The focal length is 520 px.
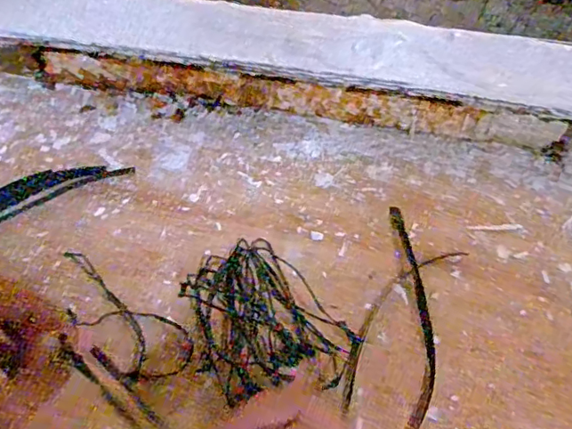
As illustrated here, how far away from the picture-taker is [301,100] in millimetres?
543

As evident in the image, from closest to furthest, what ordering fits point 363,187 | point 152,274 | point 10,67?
point 152,274 < point 363,187 < point 10,67

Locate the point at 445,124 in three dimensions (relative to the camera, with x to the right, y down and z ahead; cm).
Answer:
(16.5, -9.5, 53.6)

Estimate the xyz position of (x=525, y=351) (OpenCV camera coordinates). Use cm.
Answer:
(18.7, 10.6, 41.7)

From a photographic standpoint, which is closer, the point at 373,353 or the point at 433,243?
the point at 373,353

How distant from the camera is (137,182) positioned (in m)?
0.495

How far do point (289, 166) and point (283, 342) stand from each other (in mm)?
190

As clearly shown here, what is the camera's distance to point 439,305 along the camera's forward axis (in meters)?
0.426

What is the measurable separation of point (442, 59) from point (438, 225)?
19.3cm

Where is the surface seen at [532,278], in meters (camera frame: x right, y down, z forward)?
(0.213, 0.054, 0.456)

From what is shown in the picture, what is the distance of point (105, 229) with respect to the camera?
1.506ft

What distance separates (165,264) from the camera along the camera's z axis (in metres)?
0.441

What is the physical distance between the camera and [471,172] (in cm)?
53.0

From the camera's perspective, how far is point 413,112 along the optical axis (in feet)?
1.746

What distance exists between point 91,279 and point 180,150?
0.164 m

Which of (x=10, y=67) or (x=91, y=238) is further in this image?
(x=10, y=67)

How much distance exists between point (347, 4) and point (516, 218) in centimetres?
113.1

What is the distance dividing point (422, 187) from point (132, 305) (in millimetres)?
292

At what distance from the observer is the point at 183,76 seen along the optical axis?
1.805ft

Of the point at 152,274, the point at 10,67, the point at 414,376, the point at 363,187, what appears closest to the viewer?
the point at 414,376

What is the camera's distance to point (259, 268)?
440mm

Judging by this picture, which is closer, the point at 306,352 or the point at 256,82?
the point at 306,352

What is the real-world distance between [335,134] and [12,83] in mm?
371
